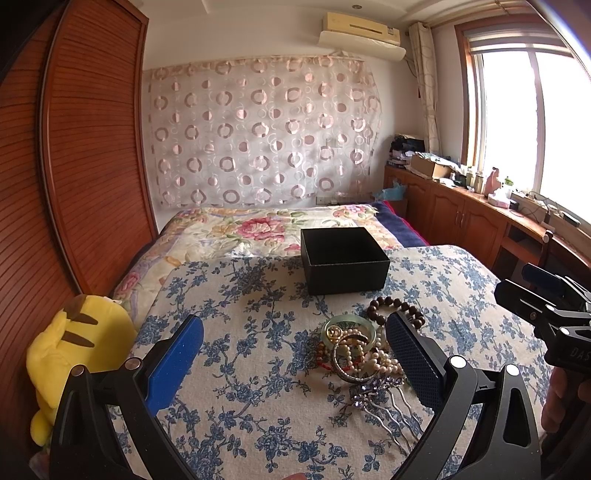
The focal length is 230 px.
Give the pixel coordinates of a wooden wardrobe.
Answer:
(74, 147)

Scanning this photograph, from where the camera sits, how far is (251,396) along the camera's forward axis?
0.204 meters

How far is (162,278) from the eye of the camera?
0.735 meters

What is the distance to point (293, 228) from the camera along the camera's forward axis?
4.227ft

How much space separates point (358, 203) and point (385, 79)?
1.430 meters

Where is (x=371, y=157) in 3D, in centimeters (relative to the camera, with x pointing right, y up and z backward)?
(78.5, 97.0, -212.0)

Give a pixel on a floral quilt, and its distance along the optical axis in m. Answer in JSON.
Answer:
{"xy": [266, 229], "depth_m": 1.268}

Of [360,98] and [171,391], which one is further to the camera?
[360,98]

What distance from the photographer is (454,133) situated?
60.00 inches

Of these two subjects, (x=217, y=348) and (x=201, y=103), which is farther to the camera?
(x=201, y=103)

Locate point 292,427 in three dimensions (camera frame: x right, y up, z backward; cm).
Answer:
(-0.3, -17.1, -17.3)

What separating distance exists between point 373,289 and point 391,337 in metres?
0.266

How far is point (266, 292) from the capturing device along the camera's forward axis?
358 millimetres

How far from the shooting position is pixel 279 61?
155.2 centimetres

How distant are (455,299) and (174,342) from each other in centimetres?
41.2

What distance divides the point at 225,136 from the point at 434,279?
204.8 cm

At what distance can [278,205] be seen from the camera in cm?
224.3

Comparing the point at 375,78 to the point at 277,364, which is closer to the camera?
the point at 277,364

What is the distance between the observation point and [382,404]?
0.617 feet

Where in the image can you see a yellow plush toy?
[74,354]
